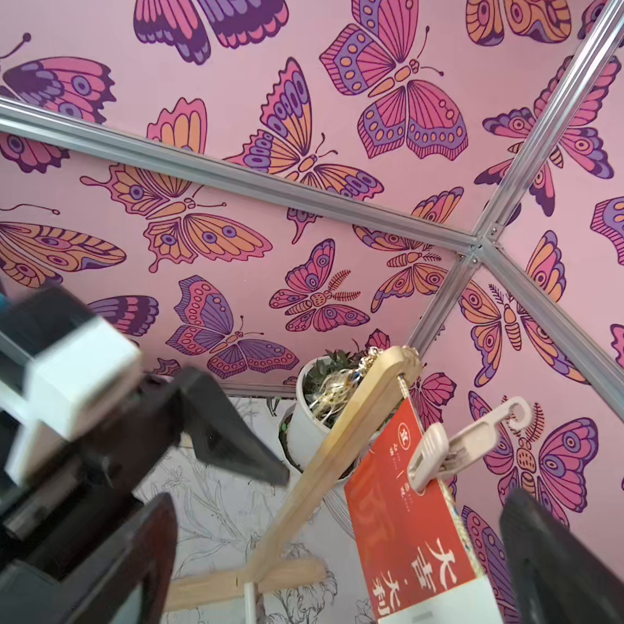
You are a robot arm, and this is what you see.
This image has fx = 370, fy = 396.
How much farther forward along the approach axis is the clothespeg at (441, 455) than the fingertips?
2.3in

How far ahead of your fingertips is the red card at (416, 562), counting only the way the gripper faces?
2.2in

how much to move the arm left or right and up or down so it lines up with the red card at (416, 562)
right by 1.6in; down by 4.6in

